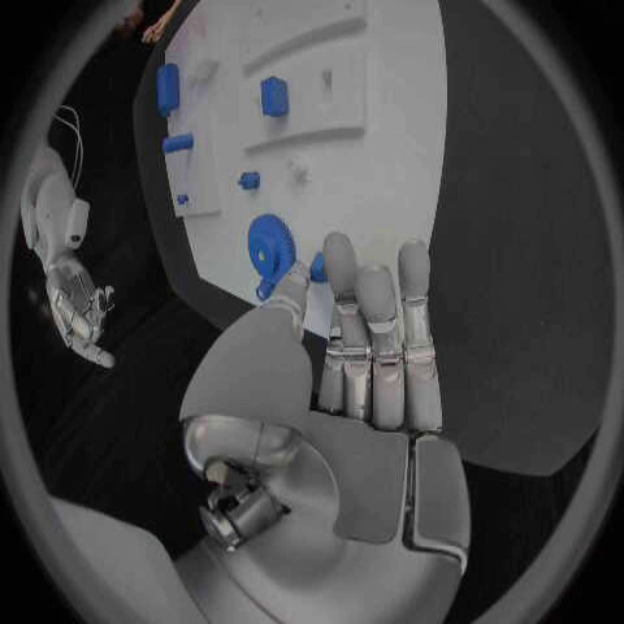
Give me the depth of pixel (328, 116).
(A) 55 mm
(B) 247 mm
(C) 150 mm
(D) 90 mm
(D) 90 mm
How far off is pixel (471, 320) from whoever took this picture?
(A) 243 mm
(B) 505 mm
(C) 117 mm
(C) 117 mm
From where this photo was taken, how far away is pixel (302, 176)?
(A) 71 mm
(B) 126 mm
(B) 126 mm
